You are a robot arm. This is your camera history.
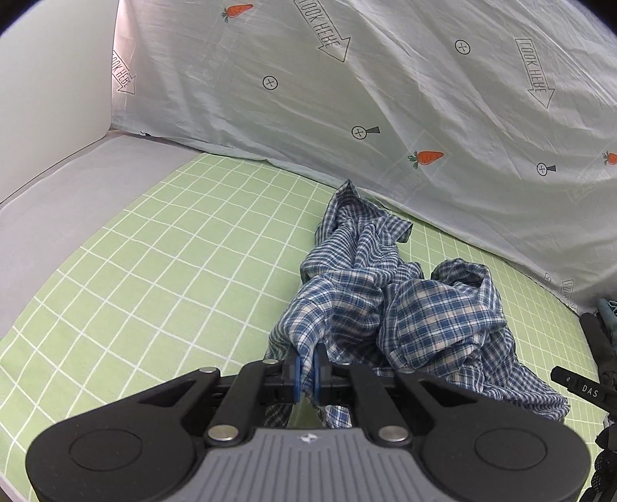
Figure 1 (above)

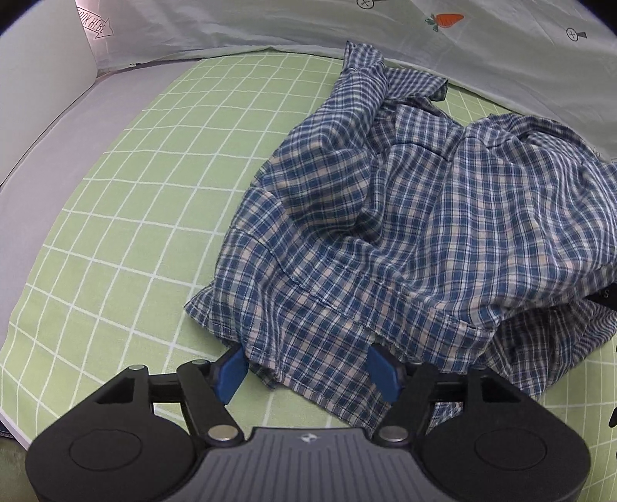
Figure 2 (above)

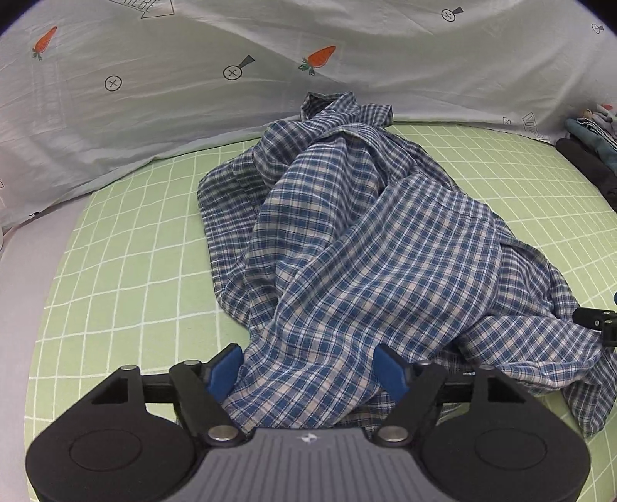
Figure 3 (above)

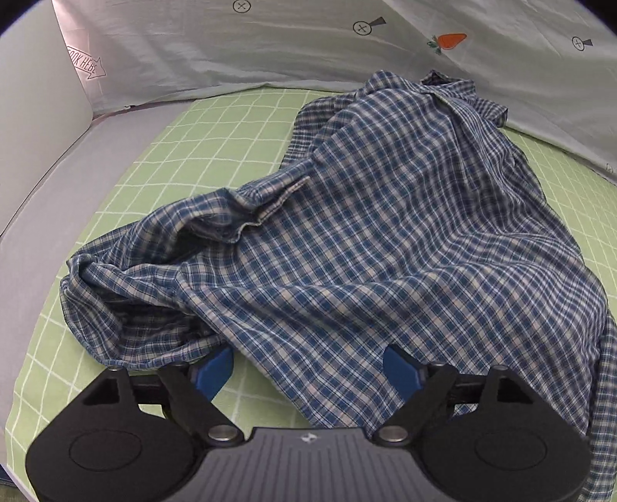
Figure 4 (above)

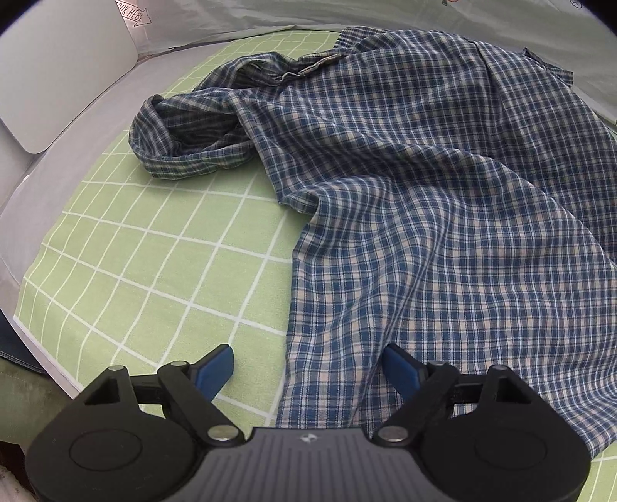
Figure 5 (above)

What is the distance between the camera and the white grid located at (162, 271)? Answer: approx. 19.3 cm
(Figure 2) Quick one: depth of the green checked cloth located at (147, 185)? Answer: approx. 24.4 cm
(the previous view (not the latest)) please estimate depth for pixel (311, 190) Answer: approx. 18.5 cm
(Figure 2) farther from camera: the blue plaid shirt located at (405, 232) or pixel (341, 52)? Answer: pixel (341, 52)
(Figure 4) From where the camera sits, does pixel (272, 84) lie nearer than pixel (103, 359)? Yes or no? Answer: no
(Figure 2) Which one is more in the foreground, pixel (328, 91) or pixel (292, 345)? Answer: pixel (292, 345)
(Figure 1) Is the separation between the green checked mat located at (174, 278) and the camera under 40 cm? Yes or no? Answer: yes
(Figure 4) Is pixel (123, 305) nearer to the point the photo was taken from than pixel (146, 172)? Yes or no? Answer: yes
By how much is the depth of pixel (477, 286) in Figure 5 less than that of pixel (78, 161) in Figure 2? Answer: 10.2 cm
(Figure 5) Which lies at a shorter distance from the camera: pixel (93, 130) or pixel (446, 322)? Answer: pixel (446, 322)
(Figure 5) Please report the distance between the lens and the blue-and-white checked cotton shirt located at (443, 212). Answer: approx. 17.9 cm
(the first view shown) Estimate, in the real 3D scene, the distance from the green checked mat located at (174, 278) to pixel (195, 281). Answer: approx. 2.6 cm
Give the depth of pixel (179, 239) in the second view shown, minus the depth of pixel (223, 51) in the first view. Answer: -18.4 cm
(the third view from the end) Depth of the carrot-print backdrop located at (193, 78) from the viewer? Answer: approx. 32.3 cm
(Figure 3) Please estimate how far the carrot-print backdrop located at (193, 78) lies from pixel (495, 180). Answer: approx. 48.7 cm
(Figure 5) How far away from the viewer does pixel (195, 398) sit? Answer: approx. 7.5 cm
